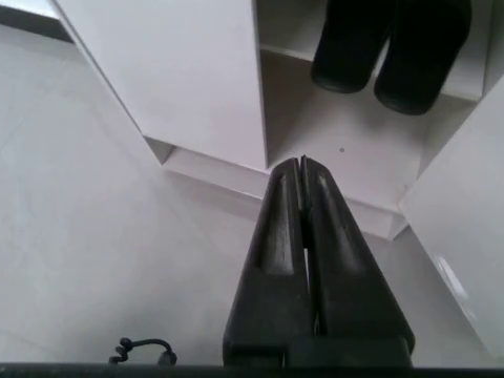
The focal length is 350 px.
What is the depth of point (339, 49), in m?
0.457
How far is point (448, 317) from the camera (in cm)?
65.0
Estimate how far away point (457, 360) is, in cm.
62.3
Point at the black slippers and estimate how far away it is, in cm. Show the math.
Location: (351, 47)
Edge pixels: (321, 34), (380, 50)
Apparent span = sqrt((380 - 321)^2 + (50 - 34)^2) = 61 px
Physical span ≈ 8.2 cm
Depth = focal length * physical span / apparent span = 350 * 8.2 / 61 = 47.0 cm
